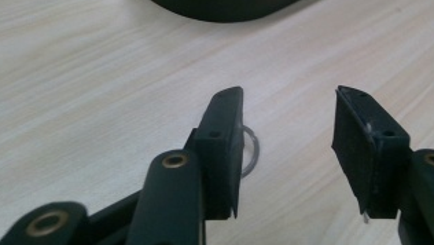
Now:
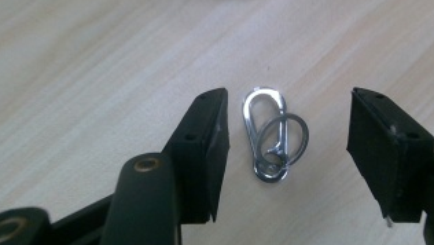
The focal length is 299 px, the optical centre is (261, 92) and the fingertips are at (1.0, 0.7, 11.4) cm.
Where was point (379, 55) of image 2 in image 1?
[327, 96]
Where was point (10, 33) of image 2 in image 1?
[5, 32]
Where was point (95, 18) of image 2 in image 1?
[86, 32]
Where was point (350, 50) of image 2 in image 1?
[303, 88]
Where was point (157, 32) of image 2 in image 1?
[138, 50]
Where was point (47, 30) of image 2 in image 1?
[40, 35]
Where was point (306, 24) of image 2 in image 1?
[267, 63]
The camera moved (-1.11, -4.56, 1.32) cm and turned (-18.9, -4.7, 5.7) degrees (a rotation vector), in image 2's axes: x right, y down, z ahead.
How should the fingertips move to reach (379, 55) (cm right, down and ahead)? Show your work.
In image 1: (327, 96)
Lens distortion: small
Corrected for the turn = (327, 96) rotated by (18.9, 4.7, -5.7) degrees = (353, -16)
Parallax in y = -16 - 55 = -71 px
Pixels from centre = -16 - 92 = -108 px
Depth = (focal length * move down - pixels from centre * move ahead) / parallax = (299 * (-4.56) - (-108) * 1.32) / (-71) = (-1363.44 - (-142.56)) / (-71) = -1220.88 / (-71) = 17.2 cm
Right of the camera = (x - centre x) * depth / focal length = (379 - 261) * 17.2 / 299 = 6.8 cm
Down from the camera = (y - centre y) * depth / focal length = (55 - 92) * 17.2 / 299 = -2.1 cm
Offset = (right, down, depth) - fingertips = (6.8, -2.1, 17.2) - (1.0, 0.7, 11.4) = (5.8, -2.8, 5.8) cm
Between the fingers? no
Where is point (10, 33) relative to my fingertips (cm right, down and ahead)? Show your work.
In image 1: (5, 32)
Lens distortion: small
Corrected for the turn = (5, 32) rotated by (18.9, 4.7, -5.7) degrees = (10, -46)
Parallax in y = -46 - 33 = -79 px
Pixels from centre = -46 - 92 = -138 px
Depth = (focal length * move down - pixels from centre * move ahead) / parallax = (299 * (-4.56) - (-138) * 1.32) / (-79) = (-1363.44 - (-182.16)) / (-79) = -1181.28 / (-79) = 15.0 cm
Right of the camera = (x - centre x) * depth / focal length = (10 - 261) * 15.0 / 299 = -12.6 cm
Down from the camera = (y - centre y) * depth / focal length = (33 - 92) * 15.0 / 299 = -3.0 cm
Offset = (right, down, depth) - fingertips = (-12.6, -3.0, 15.0) - (1.0, 0.7, 11.4) = (-13.6, -3.7, 3.6) cm
Between the fingers? no
